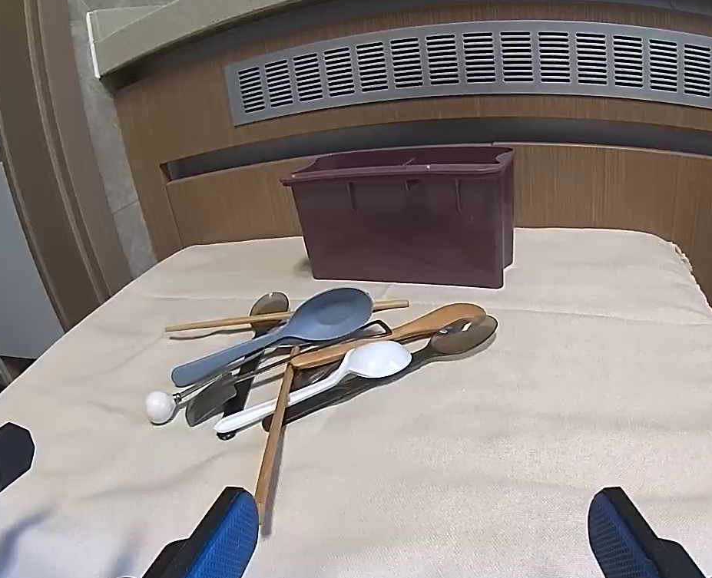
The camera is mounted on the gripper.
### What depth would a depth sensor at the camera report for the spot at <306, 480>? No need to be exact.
9 inches

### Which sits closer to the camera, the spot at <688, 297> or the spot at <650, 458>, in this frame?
the spot at <650, 458>

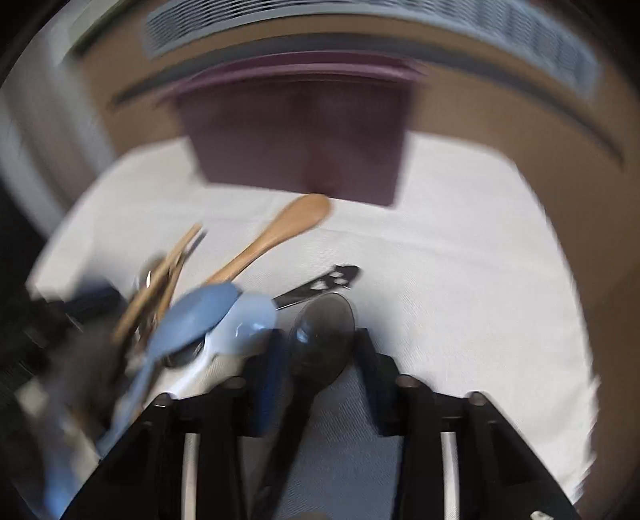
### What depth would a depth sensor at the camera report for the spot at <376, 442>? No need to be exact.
4 inches

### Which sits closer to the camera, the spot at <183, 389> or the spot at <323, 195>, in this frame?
the spot at <183, 389>

